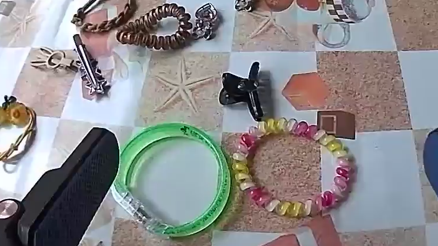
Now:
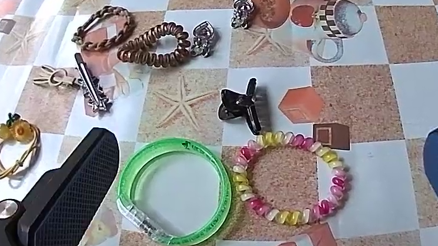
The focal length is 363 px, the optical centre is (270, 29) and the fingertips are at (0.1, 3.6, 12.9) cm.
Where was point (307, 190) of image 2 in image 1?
[309, 180]
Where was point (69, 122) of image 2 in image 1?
[65, 105]
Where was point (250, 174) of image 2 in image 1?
[251, 162]
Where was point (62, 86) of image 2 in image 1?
[59, 68]
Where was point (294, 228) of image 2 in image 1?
[295, 219]
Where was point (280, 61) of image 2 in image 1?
[284, 46]
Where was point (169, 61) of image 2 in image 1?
[169, 44]
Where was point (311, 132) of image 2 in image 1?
[315, 120]
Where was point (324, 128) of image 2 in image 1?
[329, 116]
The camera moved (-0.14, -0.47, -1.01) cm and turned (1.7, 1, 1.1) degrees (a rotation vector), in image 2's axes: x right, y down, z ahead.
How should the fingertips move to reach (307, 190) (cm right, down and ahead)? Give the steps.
Match in image 1: (309, 180)
Lens distortion: too large to triangulate
Estimated depth ~ 21.5 cm
Right of the camera ~ 2.4 cm
Down from the camera ~ 10.3 cm
Offset = (right, down, depth) - fingertips = (2.4, 10.3, 21.5) - (0.1, 3.6, 12.9) = (2.3, 6.7, 8.6) cm
Between the fingers? no
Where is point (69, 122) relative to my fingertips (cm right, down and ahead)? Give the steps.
Match in image 1: (65, 105)
Lens distortion: too large to triangulate
Estimated depth ~ 25.0 cm
Right of the camera ~ -16.0 cm
Down from the camera ~ 7.4 cm
Offset = (right, down, depth) - fingertips = (-16.0, 7.4, 25.0) - (0.1, 3.6, 12.9) = (-16.1, 3.8, 12.1) cm
Between the fingers? no
